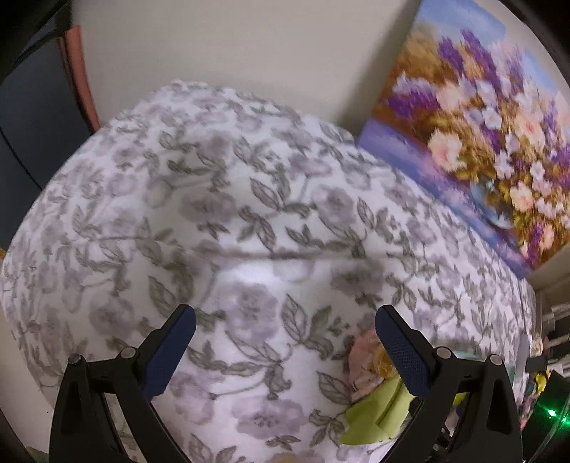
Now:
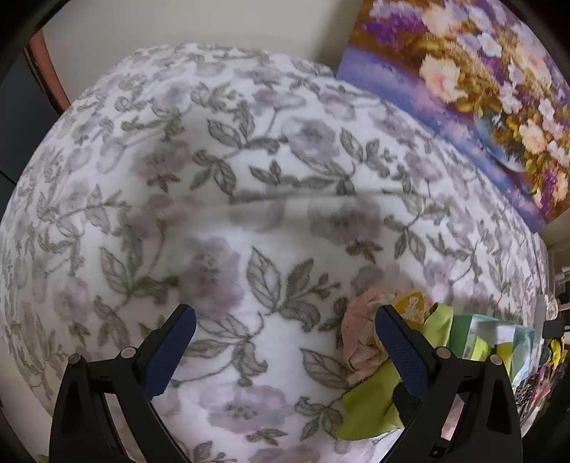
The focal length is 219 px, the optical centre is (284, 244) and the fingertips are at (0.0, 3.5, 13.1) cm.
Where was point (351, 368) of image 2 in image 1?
[355, 388]
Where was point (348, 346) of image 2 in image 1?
[353, 370]
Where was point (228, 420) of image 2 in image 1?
[254, 428]
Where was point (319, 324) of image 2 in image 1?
[332, 354]
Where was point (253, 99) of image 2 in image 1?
[289, 163]
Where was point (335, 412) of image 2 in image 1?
[339, 423]
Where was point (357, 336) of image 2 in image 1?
[361, 364]
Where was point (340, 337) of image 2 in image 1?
[347, 364]
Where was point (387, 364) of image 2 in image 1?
[381, 385]
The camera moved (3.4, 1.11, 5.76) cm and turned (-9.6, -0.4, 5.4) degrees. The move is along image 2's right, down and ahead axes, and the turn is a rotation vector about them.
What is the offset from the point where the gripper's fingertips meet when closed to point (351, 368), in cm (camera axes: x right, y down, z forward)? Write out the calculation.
Same point in image 1: (355, 388)
Lens distortion: too large to triangulate
Estimated depth ≈ 14.9 cm
Right of the camera ≈ 5.4 cm
Down from the camera ≈ 9.9 cm
From the fingertips = (right, down, depth) − fingertips = (5.4, 9.9, 14.9) − (0.0, 3.5, 13.1) = (5.4, 6.4, 1.8) cm
Between the fingers? no
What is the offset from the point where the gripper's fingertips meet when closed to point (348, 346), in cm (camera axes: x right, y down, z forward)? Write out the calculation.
Same point in image 1: (353, 370)
Lens distortion: too large to triangulate
Estimated depth ≈ 15.2 cm
Right of the camera ≈ 5.0 cm
Down from the camera ≈ 7.9 cm
From the fingertips = (right, down, depth) − fingertips = (5.0, 7.9, 15.2) − (0.0, 3.5, 13.1) = (5.0, 4.4, 2.1) cm
Between the fingers? no
